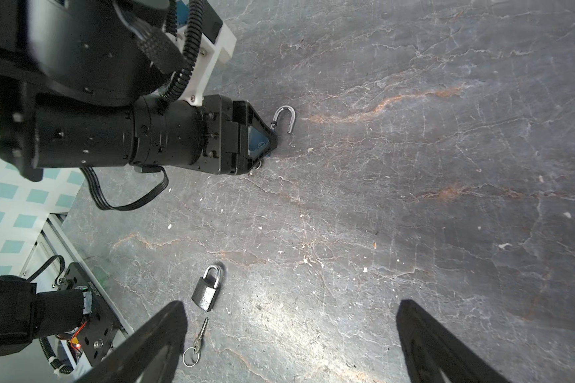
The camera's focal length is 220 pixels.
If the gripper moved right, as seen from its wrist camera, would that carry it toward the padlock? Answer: no
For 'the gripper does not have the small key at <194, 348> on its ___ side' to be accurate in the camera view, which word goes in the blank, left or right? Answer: right
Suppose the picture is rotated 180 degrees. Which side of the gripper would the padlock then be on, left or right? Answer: right
